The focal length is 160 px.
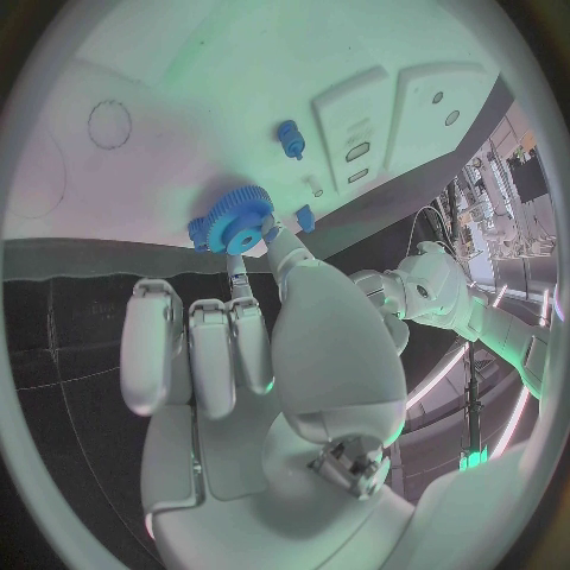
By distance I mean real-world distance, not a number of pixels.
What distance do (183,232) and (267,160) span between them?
96 mm

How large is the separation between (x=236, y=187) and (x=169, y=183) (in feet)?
0.173

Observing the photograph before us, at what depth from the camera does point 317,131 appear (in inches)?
3.60

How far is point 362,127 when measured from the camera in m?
0.086

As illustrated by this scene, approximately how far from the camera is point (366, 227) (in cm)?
39.5

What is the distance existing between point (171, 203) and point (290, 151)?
0.297ft

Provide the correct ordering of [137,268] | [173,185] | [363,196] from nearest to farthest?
[173,185]
[137,268]
[363,196]

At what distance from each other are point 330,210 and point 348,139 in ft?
0.437

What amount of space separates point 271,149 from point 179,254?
14.9cm

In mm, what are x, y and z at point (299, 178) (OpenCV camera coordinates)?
(19, -80, 137)

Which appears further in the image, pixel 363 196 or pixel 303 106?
pixel 363 196

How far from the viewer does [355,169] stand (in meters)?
0.133

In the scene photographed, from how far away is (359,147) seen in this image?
106 mm

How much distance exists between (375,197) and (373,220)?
14.3cm

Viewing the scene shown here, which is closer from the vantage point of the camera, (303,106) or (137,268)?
(303,106)

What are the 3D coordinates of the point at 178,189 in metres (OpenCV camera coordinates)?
(-0.070, -0.054, 0.091)

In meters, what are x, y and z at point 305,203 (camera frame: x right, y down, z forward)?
(0.032, -0.080, 0.184)

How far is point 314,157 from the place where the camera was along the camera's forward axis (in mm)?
116

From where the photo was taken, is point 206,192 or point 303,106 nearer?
point 303,106

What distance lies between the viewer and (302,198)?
0.560 feet

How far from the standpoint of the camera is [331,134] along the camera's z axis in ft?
0.293

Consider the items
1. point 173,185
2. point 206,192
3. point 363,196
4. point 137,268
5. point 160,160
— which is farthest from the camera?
point 363,196

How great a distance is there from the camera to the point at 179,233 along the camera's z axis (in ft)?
0.442
